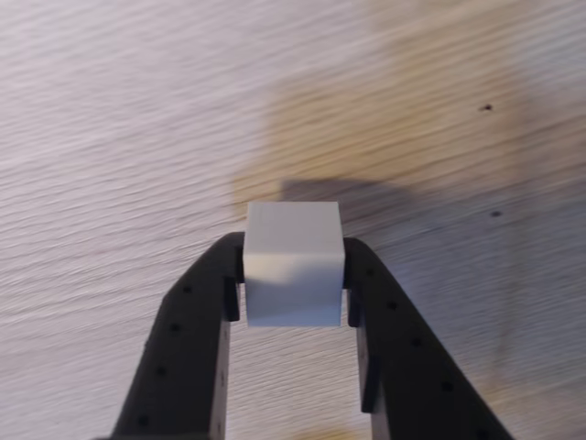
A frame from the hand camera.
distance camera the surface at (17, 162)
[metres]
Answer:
0.130 m
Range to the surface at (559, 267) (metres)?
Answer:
0.153 m
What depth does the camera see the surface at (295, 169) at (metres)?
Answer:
0.135 m
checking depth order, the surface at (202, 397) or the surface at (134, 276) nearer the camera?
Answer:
the surface at (202, 397)
